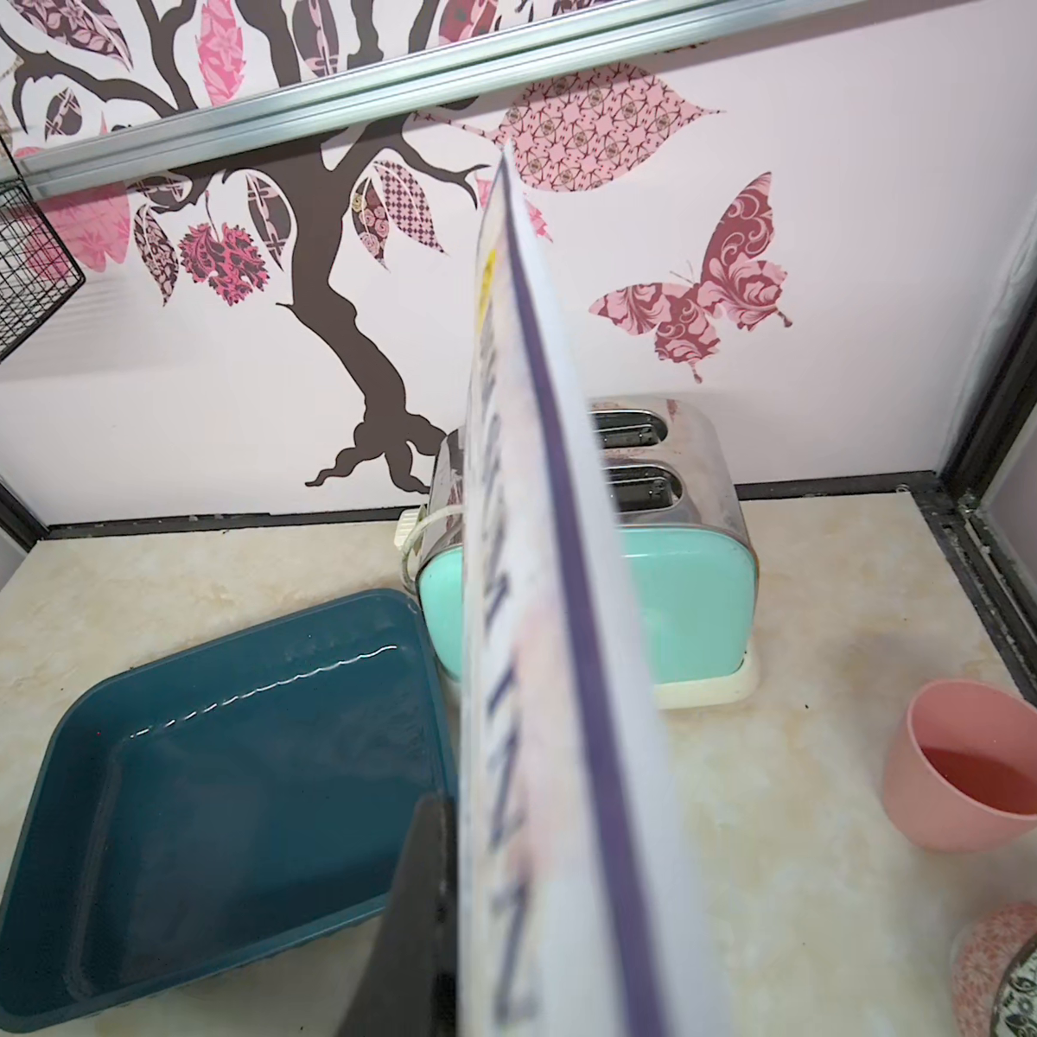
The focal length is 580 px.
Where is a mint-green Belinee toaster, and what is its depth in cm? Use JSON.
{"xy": [685, 542], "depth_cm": 38.5}
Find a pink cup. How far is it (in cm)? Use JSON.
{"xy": [979, 765], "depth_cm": 38.5}
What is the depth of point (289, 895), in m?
0.47
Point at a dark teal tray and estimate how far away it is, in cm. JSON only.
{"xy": [236, 775], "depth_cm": 54.4}
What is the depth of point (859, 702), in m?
0.48
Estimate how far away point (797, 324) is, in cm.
56.0
